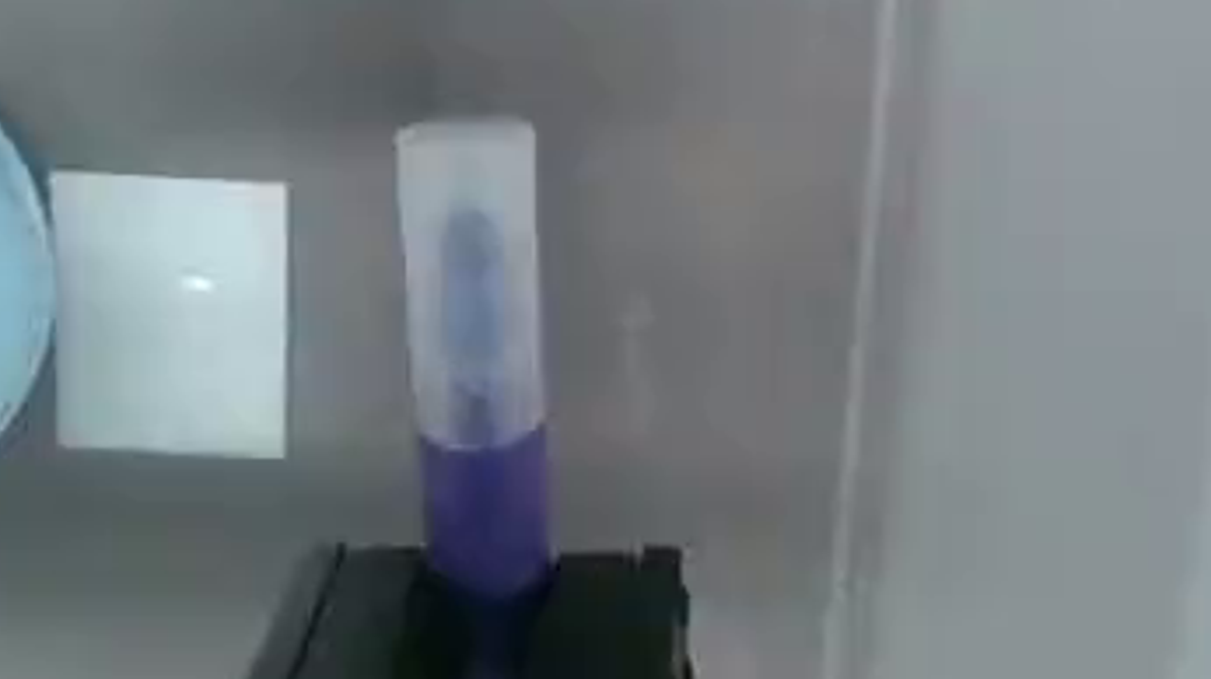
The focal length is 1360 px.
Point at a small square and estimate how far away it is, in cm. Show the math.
Pixel: (166, 264)
Opposite edges: (61, 315), (285, 315)
Size in the image = 285 − 61 = 224 px
Real size ≈ 3.4 cm
Depth = focal length × real size ÷ size in the image = 1360 × 3.4 ÷ 224 = 20.6 cm
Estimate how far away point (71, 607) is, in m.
0.22
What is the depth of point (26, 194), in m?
0.20
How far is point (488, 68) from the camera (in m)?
0.20
